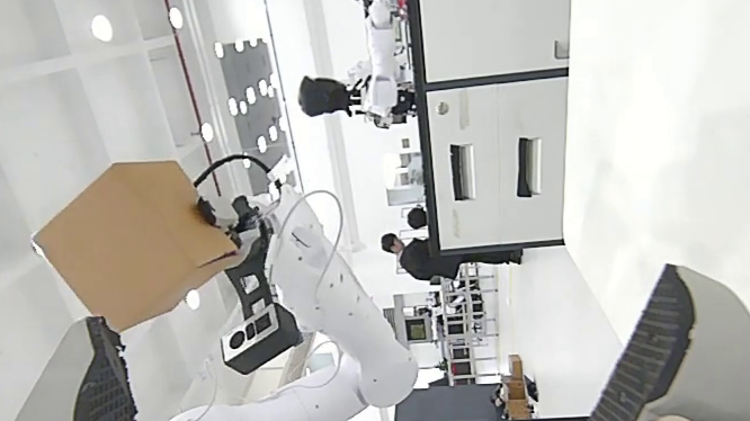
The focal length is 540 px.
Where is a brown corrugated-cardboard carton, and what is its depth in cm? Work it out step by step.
Position in the image: (134, 243)
Opposite edges: (91, 184), (179, 301)
Size in the image = sqrt((179 - 91)**2 + (301 - 184)**2) = 146 px
True size ~ 8.8 cm
Distance = focal length * true size / size in the image = 540 * 8.8 / 146 = 32.5 cm
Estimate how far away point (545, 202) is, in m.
1.087
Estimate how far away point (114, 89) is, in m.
5.430
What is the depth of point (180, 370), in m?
6.054
